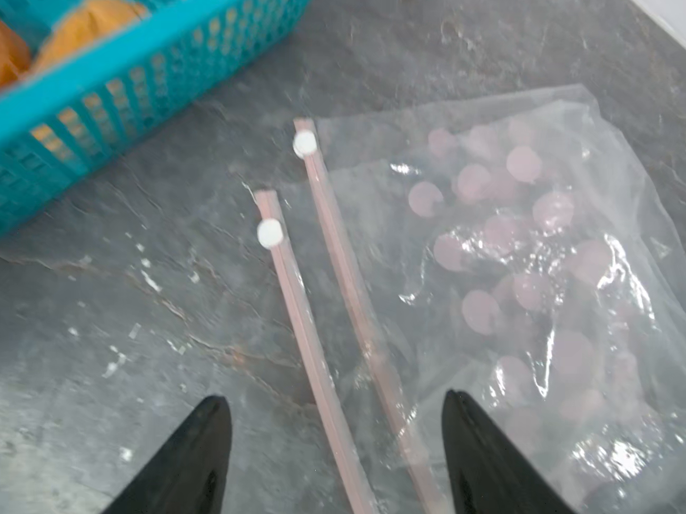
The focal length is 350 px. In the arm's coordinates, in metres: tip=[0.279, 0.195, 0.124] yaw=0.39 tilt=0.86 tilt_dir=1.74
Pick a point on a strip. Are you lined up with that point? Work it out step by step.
Strip: pixel (305, 332)
Spot straight below the gripper: (287, 382)
Offset right in the picture ≈ 0.009 m
Offset up in the picture ≈ 0.024 m
Picture right, in the arm's axes = (cos(yaw), sin(yaw)) = (cos(0.39), sin(0.39)) = (0.925, 0.380)
Picture up, in the arm's axes = (-sin(yaw), cos(yaw)) = (-0.380, 0.925)
Move = offset right × picture right + offset up × picture up = 0.009 × (0.925, 0.380) + 0.024 × (-0.380, 0.925) = (-0.001, 0.026) m
Target = tip + move = (0.279, 0.195) + (-0.001, 0.026) = (0.278, 0.221) m
Length of the move = √((-0.001)² + 0.026²) = 0.026 m
Lined up (within 0.02 m)? 0.026 ≥ 0.02, so no
